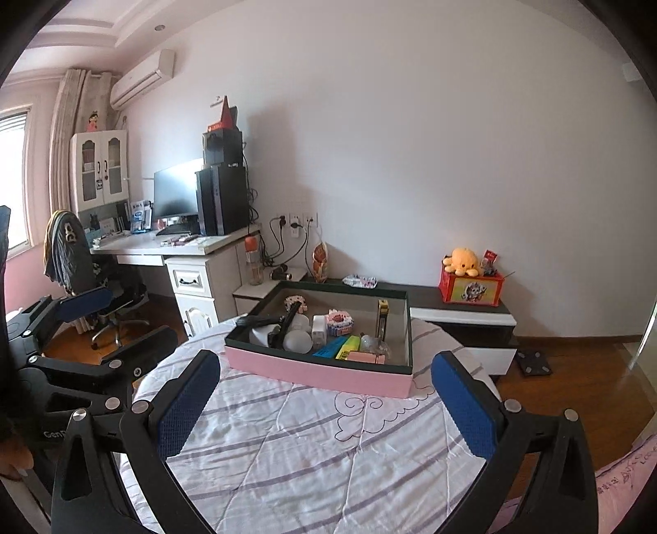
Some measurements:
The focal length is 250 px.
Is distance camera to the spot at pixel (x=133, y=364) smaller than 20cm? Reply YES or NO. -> YES
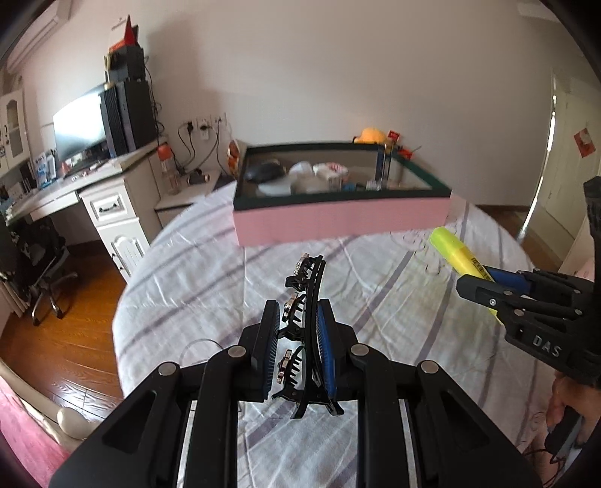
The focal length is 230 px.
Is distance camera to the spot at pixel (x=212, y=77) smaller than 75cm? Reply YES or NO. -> NO
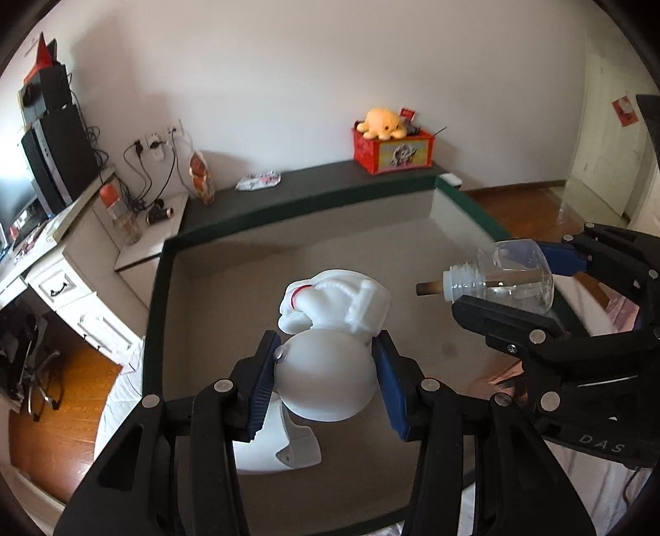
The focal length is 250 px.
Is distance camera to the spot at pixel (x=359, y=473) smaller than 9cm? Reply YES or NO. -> NO
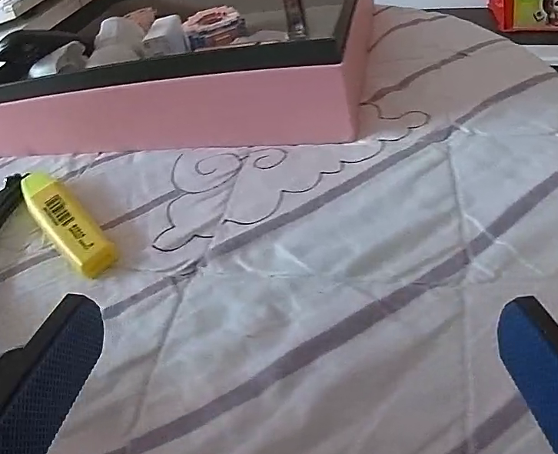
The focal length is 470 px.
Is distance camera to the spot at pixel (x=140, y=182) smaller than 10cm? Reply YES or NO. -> NO
